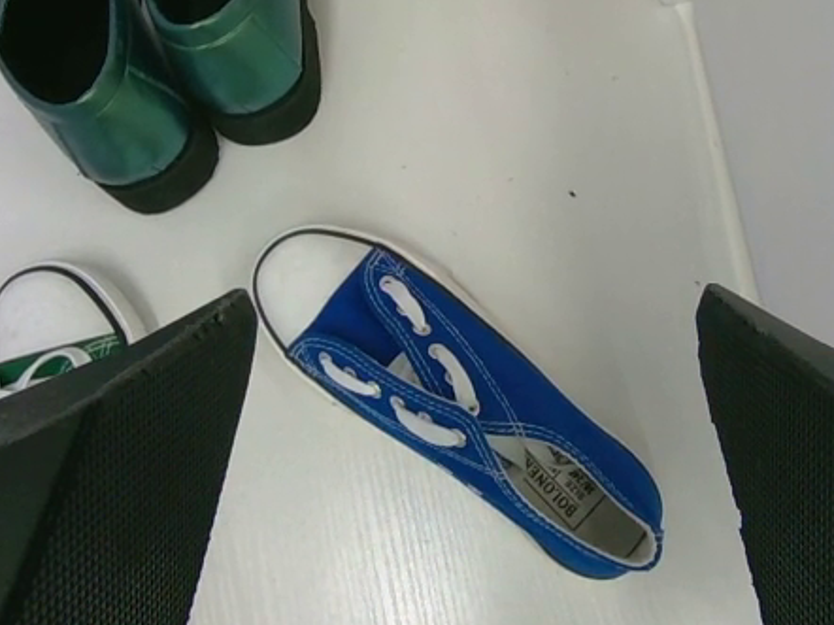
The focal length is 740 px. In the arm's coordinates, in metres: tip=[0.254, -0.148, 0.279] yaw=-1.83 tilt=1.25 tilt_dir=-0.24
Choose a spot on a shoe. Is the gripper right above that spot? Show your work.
Shoe: at (361, 316)
Going straight down, the gripper lands at: (503, 416)
Error right in the picture ~ -0.073 m
Error up in the picture ~ 0.052 m
Picture right, in the arm's axes = (cos(yaw), sin(yaw)) = (cos(-1.83), sin(-1.83)) = (-0.256, -0.967)
Picture up, in the arm's axes = (-sin(yaw), cos(yaw)) = (0.967, -0.256)
Move = error right * picture right + error up * picture up = -0.073 * (-0.256, -0.967) + 0.052 * (0.967, -0.256) = (0.069, 0.057) m
Target = tip + move = (0.254, -0.148) + (0.069, 0.057) = (0.323, -0.091) m
Length of the move = sqrt(0.069**2 + 0.057**2) = 0.089 m
Lined up (within 0.02 m)? 0.089 >= 0.02, so no
